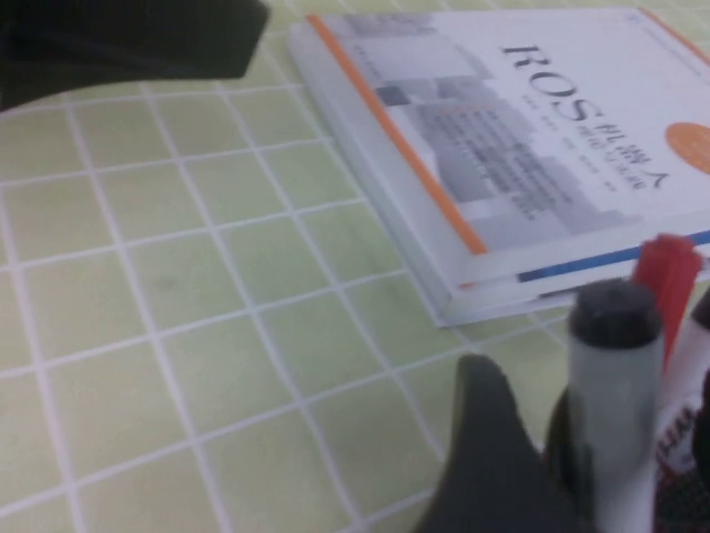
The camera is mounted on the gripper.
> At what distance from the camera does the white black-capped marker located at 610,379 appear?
116 millimeters
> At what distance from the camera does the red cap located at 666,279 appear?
134 millimeters
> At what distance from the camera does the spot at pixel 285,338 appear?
265 millimeters
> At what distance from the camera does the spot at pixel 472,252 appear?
271 millimeters
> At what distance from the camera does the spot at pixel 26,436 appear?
220 millimeters
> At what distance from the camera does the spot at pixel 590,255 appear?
302 millimeters
